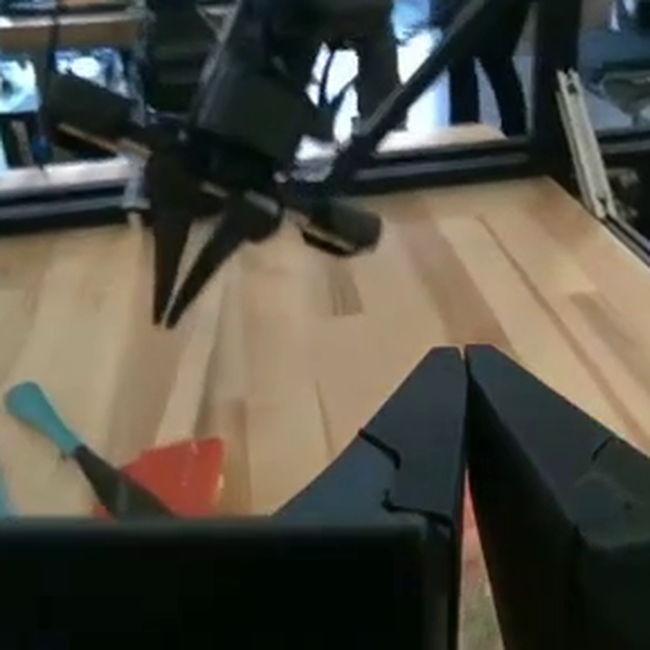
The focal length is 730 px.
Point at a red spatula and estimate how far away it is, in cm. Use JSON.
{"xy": [176, 471], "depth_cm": 36.9}
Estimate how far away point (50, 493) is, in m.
0.378
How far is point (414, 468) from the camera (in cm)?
6.7
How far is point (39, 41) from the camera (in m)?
1.691
